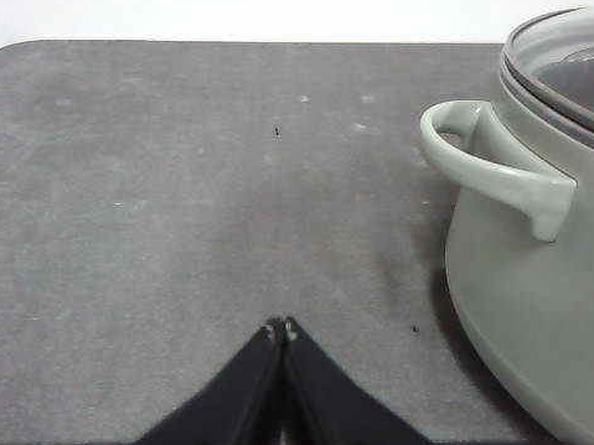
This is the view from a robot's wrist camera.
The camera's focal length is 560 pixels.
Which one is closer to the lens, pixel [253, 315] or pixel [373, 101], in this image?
Pixel [253, 315] is in front.
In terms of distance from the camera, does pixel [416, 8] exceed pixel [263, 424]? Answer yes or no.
Yes
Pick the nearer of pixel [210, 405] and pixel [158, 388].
I'd say pixel [210, 405].
